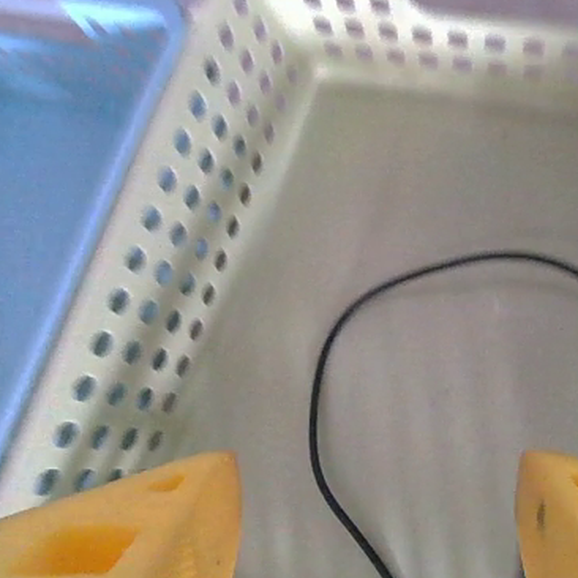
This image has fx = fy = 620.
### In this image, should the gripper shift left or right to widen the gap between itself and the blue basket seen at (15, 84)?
right

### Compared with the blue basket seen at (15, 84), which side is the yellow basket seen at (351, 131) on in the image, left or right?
right

